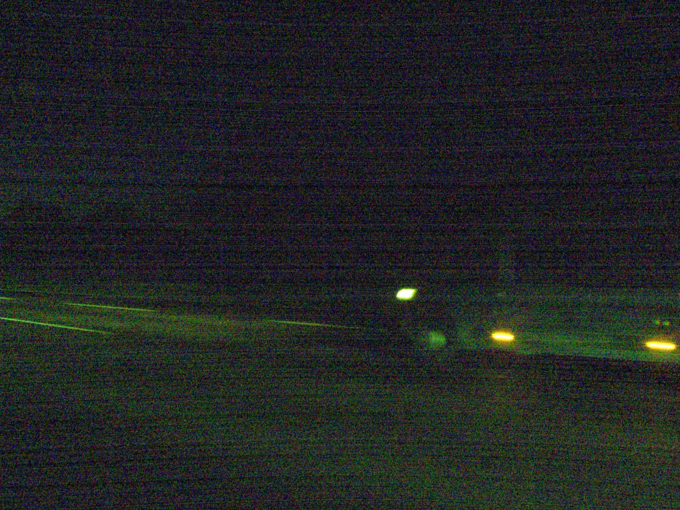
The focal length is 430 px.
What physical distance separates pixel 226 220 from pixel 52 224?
3479 centimetres

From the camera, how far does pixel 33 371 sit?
21.1 feet

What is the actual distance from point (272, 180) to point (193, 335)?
13535 millimetres

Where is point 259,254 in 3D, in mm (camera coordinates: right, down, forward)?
(-5245, -6, 28434)

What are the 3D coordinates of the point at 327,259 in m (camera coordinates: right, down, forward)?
(-0.67, 0.25, 23.65)

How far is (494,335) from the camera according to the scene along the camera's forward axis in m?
6.40

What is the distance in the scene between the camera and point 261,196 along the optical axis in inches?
950

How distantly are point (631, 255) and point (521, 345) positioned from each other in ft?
6.04

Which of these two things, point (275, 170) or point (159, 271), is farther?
point (159, 271)

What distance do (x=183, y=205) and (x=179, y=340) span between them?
16.8 m

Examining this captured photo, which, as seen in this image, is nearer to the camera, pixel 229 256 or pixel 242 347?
pixel 242 347

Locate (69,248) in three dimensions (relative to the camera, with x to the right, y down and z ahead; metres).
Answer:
(-23.87, -0.56, 38.87)

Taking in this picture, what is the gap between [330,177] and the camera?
22267 mm

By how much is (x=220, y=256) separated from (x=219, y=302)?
553 centimetres

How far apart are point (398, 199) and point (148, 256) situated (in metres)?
24.3

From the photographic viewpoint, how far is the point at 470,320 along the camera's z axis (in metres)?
6.58

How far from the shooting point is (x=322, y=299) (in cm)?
1790

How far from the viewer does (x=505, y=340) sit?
20.6 ft

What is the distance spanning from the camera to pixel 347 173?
20675 mm

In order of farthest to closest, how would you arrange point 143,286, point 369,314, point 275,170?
point 143,286 → point 275,170 → point 369,314

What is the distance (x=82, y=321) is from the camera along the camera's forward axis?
12.4 metres

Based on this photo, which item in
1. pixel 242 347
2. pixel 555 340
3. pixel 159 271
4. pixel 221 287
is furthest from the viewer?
pixel 159 271

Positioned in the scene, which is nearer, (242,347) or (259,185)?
(242,347)
